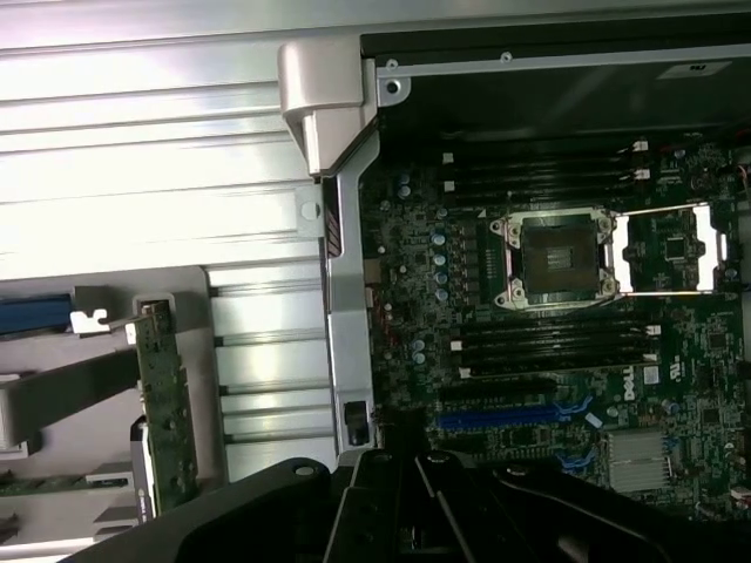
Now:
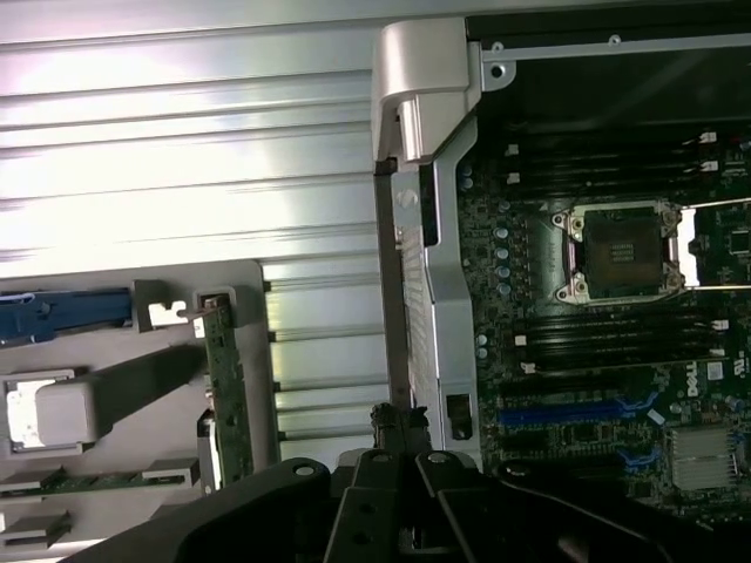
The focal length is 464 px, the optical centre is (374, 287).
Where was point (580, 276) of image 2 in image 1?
[517, 282]
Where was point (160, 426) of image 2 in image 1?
[107, 429]
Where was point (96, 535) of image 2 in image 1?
[48, 537]
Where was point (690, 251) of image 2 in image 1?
[625, 258]
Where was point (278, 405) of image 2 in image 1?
[224, 408]
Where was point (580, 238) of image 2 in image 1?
[517, 245]
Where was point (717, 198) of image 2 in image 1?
[651, 206]
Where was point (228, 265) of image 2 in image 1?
[173, 271]
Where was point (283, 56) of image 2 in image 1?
[227, 66]
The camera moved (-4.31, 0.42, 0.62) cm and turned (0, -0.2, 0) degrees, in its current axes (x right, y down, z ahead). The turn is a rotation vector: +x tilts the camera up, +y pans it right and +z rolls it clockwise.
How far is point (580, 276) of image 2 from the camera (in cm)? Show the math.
In image 1: (517, 282)
Lens distortion: small
Without the rotation = (517, 282) rotated by (0, 0.2, 0) degrees = (519, 282)
Disparity in x = 519 - 580 = -61 px
Pixels from centre = 519 - 374 = 145 px
Depth = (focal length * move right - pixels from centre * move ahead) / disparity = (464 * (-4.31) - 145 * 0.62) / (-61) = (-1999.84 - 89.9) / (-61) = -2089.74 / (-61) = 34.3 cm
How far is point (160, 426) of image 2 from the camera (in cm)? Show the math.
In image 1: (107, 429)
Lens distortion: small
Without the rotation = (107, 429) rotated by (0, 0.2, 0) degrees = (109, 429)
Disparity in x = 109 - 160 = -51 px
Pixels from centre = 109 - 374 = -265 px
Depth = (focal length * move right - pixels from centre * move ahead) / disparity = (464 * (-4.31) - (-265) * 0.62) / (-51) = (-1999.84 - (-164.3)) / (-51) = -1835.54 / (-51) = 36.0 cm
